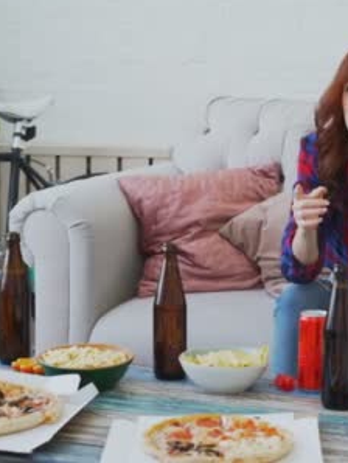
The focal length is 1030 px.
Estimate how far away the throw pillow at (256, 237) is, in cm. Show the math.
Opposite edges: (272, 196), (272, 297)
True span: about 23.4 cm
Span in pixels = 297 - 196 = 101 px
Depth = focal length * true span / span in pixels = 1030 * 23.4 / 101 = 238.6 cm
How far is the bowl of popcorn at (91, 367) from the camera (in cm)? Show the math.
Opposite edges: (43, 352), (123, 377)
True span: about 13.3 cm
Span in pixels = sqrt((123 - 43)^2 + (377 - 352)^2) = 84 px
Depth = focal length * true span / span in pixels = 1030 * 13.3 / 84 = 163.1 cm
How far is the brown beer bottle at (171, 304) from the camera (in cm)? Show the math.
Opposite edges: (169, 242), (169, 381)
True span: about 23.0 cm
Span in pixels = 381 - 242 = 139 px
Depth = focal length * true span / span in pixels = 1030 * 23.0 / 139 = 170.4 cm
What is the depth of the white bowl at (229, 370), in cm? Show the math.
Opposite edges: (180, 366), (267, 363)
True span: about 13.5 cm
Span in pixels = sqrt((267 - 180)^2 + (366 - 363)^2) = 87 px
Depth = focal length * true span / span in pixels = 1030 * 13.5 / 87 = 159.8 cm
